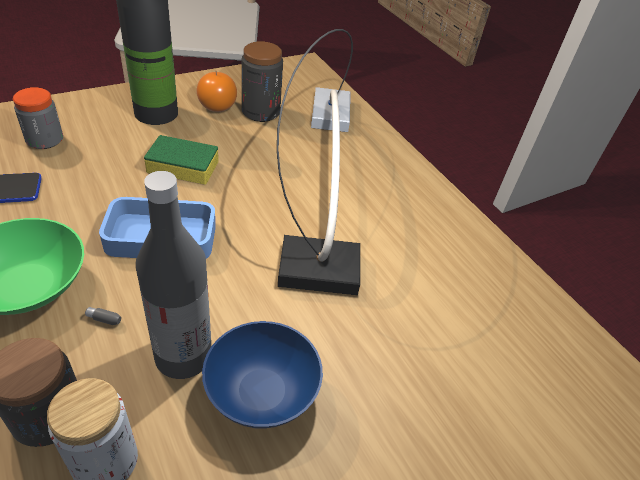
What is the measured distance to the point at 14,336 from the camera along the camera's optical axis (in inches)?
28.82

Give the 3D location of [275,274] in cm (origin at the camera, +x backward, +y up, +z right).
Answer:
(-85.6, -5.4, -7.0)

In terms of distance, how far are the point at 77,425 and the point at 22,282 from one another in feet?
1.15

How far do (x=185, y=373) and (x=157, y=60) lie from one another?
0.60 metres

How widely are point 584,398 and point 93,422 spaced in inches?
24.71

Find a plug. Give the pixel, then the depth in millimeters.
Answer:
(103, 316), 750 millimeters

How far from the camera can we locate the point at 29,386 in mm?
571

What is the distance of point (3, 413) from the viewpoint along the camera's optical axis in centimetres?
57.6

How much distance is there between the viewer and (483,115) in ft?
8.20

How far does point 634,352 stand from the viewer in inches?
64.00

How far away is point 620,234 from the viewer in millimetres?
2004

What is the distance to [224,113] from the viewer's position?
3.801ft

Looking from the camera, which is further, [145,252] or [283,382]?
[283,382]

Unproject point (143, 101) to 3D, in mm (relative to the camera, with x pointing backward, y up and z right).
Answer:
(-1066, 270, -344)

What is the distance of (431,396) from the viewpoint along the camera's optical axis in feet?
2.40

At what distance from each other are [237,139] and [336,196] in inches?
14.05

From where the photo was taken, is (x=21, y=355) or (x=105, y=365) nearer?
(x=21, y=355)

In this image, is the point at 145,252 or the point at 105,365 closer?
the point at 145,252
